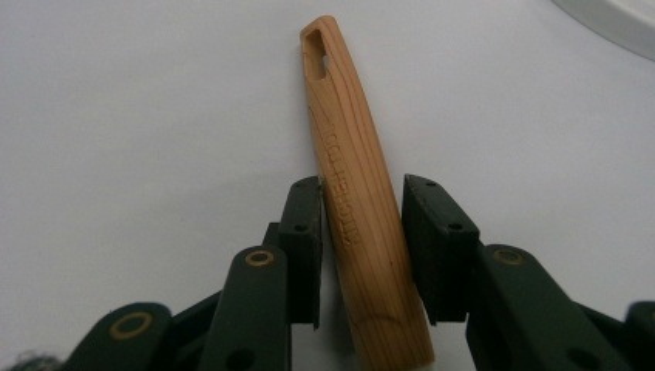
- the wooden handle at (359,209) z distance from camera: 0.086 m.
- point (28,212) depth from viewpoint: 0.111 m.
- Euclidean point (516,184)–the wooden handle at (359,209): 0.068 m.
